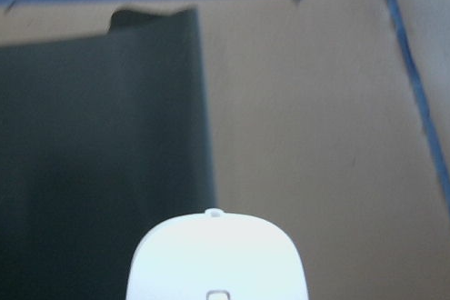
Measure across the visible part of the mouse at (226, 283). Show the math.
True size ≈ 5.3 cm
Edges: (128, 283), (305, 283)
Size in the image = 305 − 128 = 177 px
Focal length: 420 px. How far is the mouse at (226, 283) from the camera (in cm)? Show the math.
Depth = focal length × true size / size in the image = 420 × 5.3 / 177 = 12.6 cm
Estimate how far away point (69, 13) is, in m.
0.253
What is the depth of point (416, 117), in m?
0.291
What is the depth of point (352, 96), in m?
0.284
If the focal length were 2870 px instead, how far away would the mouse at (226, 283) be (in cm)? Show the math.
Depth = focal length × true size / size in the image = 2870 × 5.3 / 177 = 85.9 cm
